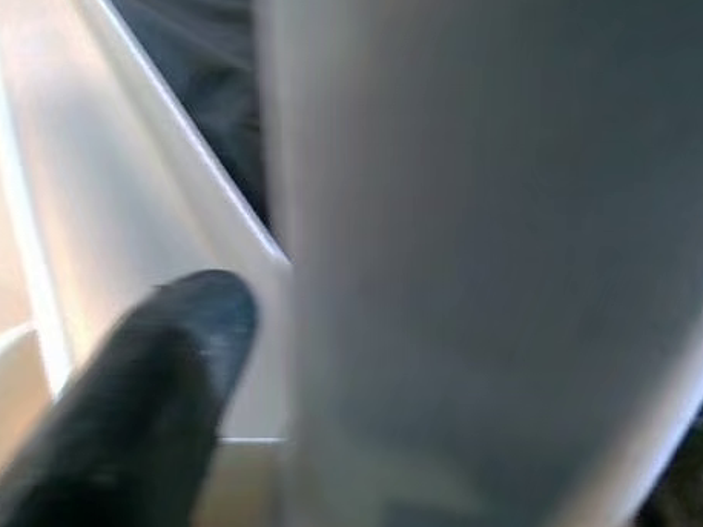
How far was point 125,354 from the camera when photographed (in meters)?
0.07

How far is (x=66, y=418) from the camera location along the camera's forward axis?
6.3 cm

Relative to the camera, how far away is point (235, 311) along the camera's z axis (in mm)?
78

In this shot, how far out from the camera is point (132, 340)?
0.07 metres

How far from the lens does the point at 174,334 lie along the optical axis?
7.4cm

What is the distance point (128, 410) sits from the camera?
65mm

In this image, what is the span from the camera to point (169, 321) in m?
0.08

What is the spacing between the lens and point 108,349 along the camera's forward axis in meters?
0.07

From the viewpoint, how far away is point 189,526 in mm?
76
